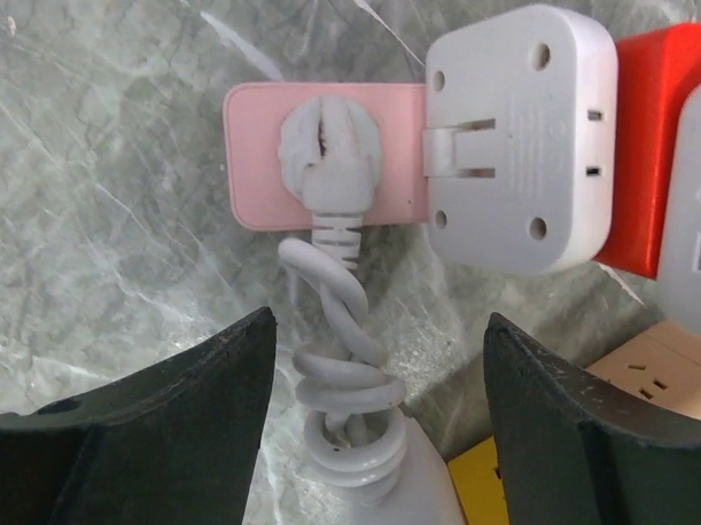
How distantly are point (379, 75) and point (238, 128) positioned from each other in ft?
0.196

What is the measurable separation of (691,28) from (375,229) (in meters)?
0.116

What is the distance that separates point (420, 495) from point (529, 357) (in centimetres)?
7.5

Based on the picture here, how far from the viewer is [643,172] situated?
0.358ft

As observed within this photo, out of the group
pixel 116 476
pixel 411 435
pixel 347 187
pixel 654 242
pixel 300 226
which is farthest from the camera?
pixel 411 435

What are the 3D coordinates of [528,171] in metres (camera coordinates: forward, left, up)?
(0.117, -0.043, 0.022)

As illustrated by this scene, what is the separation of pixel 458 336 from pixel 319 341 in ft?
0.186

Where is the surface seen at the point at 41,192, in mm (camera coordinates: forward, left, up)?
(171, 100, 23)

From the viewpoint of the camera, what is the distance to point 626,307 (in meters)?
0.210

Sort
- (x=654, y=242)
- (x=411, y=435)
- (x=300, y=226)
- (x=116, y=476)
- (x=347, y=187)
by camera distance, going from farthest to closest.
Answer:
(x=411, y=435)
(x=300, y=226)
(x=347, y=187)
(x=654, y=242)
(x=116, y=476)

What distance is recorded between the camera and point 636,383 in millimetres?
178

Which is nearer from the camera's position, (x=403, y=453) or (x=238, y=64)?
(x=403, y=453)

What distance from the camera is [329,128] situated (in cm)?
13.5

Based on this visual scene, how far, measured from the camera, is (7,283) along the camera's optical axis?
175 millimetres

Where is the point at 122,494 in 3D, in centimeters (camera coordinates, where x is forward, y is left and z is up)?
(7.0, 3.1, -3.1)

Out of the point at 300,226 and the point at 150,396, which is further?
the point at 300,226

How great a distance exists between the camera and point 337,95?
0.143 metres

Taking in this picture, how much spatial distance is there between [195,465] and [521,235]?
88mm

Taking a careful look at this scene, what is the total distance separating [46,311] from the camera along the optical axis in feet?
0.585

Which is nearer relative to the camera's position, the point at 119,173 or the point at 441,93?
the point at 441,93

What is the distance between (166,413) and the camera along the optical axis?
81mm

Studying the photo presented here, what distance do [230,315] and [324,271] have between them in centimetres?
6.7

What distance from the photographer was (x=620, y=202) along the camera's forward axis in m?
0.116
